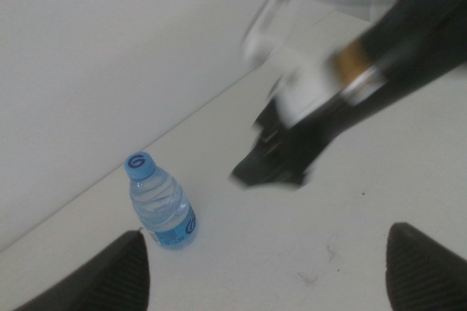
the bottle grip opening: 0.06 m.
